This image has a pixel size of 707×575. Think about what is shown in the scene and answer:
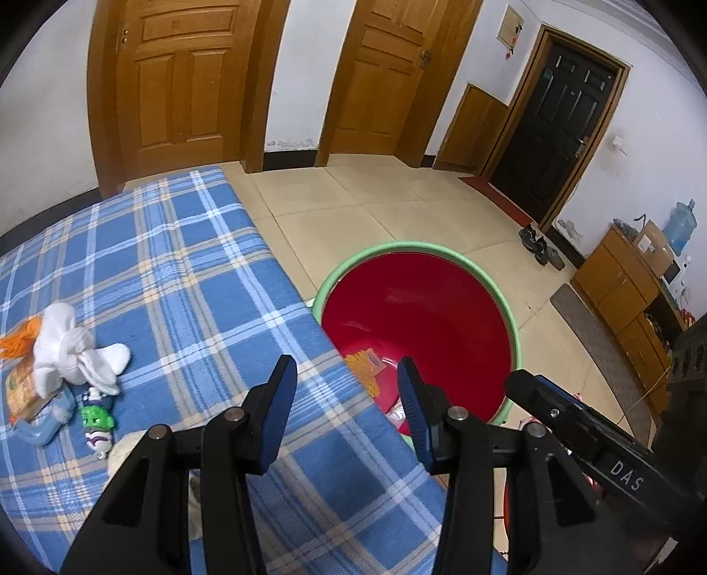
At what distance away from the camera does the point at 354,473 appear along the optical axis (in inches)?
5.61

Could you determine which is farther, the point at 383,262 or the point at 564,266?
the point at 564,266

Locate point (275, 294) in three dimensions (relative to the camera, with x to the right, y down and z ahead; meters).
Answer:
(-0.061, 0.001, 0.216)

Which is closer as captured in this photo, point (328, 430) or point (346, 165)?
point (328, 430)

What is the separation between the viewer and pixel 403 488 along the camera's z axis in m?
0.140

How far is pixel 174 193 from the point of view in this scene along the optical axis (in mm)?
270

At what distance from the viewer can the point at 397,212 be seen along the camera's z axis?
4.902 ft

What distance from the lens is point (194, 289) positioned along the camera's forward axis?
19.8cm

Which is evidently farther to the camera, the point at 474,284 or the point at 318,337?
the point at 474,284

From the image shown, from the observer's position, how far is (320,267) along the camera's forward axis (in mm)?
1060

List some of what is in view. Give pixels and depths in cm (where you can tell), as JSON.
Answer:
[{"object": "green toy", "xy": [97, 418]}, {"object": "blue plaid cloth", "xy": [177, 274], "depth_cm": 20.2}, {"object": "snack pack", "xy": [20, 389]}, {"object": "crumpled paper wad", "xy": [122, 454]}]

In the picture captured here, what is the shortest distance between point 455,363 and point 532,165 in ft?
8.881

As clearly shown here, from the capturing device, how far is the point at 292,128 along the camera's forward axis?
1343 mm

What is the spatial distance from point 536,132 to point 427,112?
48.86 inches

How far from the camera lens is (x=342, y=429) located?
0.526 ft

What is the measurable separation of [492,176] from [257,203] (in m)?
2.486

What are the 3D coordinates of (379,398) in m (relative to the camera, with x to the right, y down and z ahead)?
(0.051, 0.186, 0.455)

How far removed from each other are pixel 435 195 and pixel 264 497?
6.498ft
